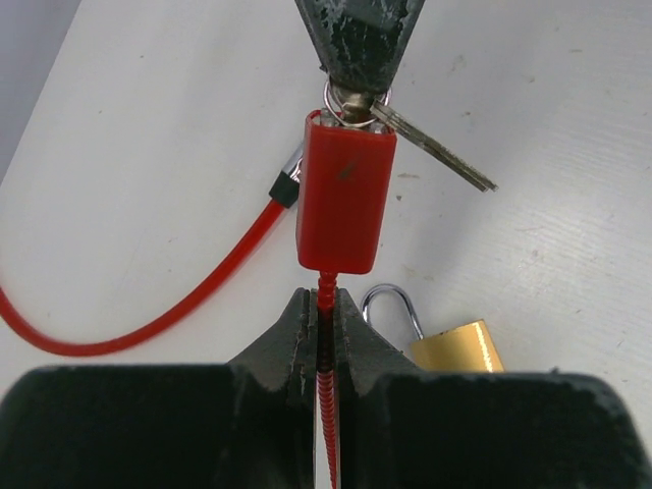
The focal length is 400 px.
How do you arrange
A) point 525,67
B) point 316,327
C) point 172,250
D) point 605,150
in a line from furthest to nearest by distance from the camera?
point 172,250 → point 525,67 → point 605,150 → point 316,327

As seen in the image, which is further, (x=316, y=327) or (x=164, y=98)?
(x=164, y=98)

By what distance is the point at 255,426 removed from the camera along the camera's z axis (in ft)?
0.123

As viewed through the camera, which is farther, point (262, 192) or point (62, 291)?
point (62, 291)

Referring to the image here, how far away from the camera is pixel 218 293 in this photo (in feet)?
1.078

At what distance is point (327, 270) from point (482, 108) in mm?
229

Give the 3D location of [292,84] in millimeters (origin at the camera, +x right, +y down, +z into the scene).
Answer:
(-28, -137, 331)

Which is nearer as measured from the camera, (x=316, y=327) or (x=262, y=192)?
(x=316, y=327)

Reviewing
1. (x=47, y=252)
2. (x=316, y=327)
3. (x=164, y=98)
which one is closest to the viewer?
(x=316, y=327)

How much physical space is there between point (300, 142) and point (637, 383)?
0.879 ft

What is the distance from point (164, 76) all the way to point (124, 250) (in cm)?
17.6

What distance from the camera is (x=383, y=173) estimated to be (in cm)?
8.0

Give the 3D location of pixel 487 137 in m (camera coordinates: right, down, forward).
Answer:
(0.106, -0.074, 0.263)

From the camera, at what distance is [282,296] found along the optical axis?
30.5cm

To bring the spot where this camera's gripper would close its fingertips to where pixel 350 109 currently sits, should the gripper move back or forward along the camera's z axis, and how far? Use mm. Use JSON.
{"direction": "back", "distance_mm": 63}

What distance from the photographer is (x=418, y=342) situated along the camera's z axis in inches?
9.72

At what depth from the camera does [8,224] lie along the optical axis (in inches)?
18.19

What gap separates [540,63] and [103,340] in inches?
16.59

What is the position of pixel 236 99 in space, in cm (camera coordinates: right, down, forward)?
(-7.9, -13.2, 35.3)

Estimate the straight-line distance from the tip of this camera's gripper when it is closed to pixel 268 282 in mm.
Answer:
169

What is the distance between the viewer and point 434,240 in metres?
0.266

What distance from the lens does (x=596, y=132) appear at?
0.780 ft

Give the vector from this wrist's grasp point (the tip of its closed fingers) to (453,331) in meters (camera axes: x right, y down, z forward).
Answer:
(0.076, 0.031, 0.088)

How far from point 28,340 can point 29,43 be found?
348 mm

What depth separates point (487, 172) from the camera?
0.259 meters

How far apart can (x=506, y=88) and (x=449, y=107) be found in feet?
0.123

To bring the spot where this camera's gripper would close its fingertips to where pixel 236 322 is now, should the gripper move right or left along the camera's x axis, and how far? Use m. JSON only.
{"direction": "left", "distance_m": 0.071}
